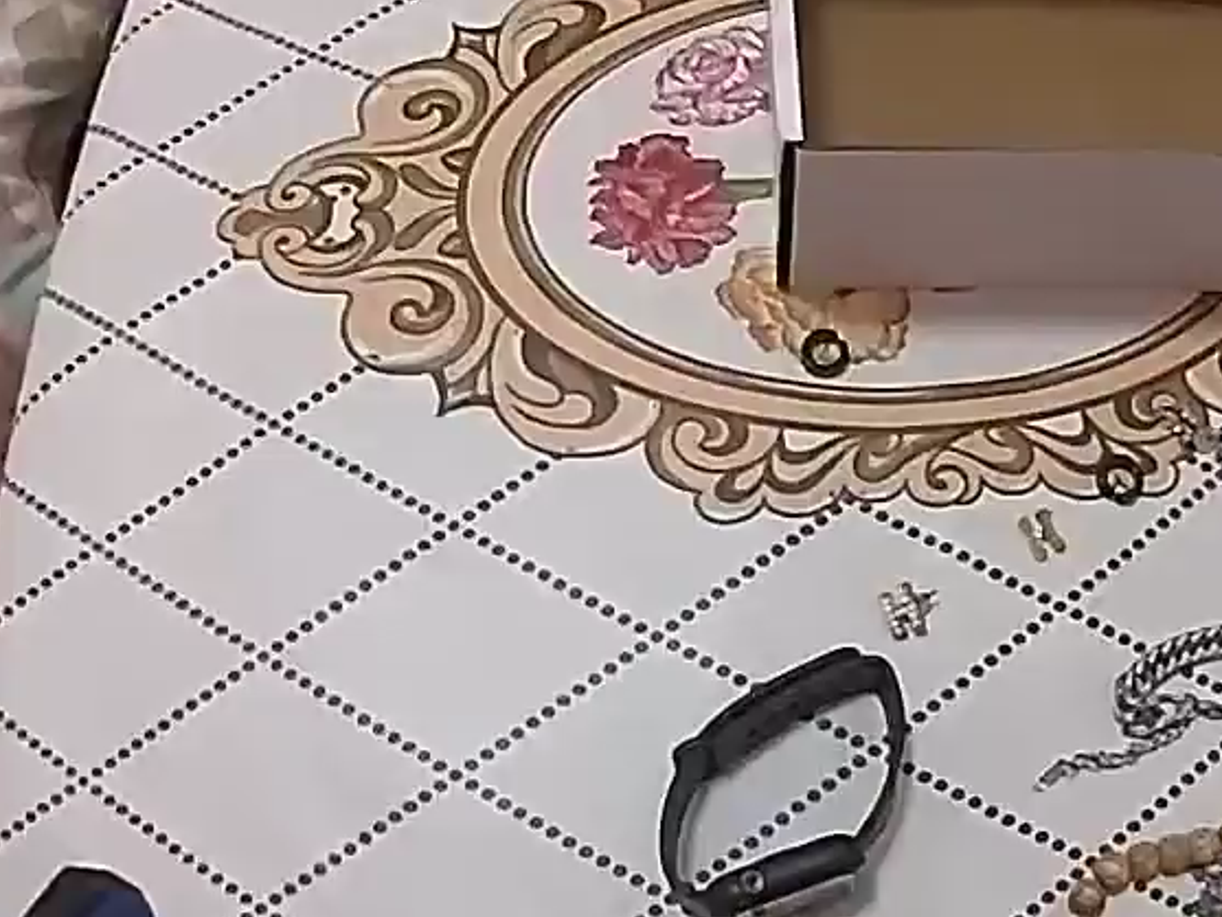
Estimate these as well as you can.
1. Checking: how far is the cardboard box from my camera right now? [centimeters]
40.4
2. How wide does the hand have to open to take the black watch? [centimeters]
6.7
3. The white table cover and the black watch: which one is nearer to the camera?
black watch
